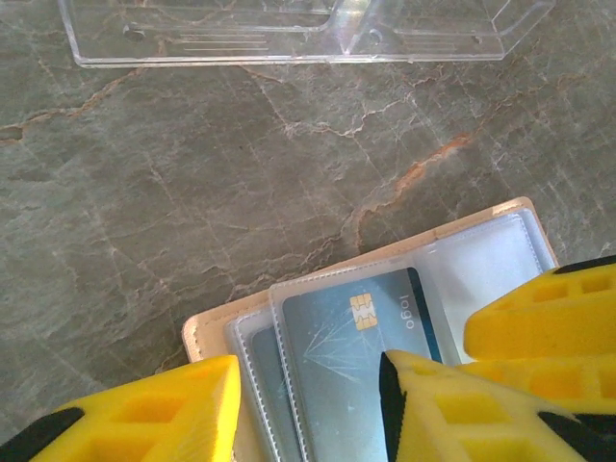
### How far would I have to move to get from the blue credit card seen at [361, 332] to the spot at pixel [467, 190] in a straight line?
approx 3.4 inches

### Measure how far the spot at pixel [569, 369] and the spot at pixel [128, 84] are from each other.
~5.9 inches

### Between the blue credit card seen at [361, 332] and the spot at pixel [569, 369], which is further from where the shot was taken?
The blue credit card seen at [361, 332] is further.

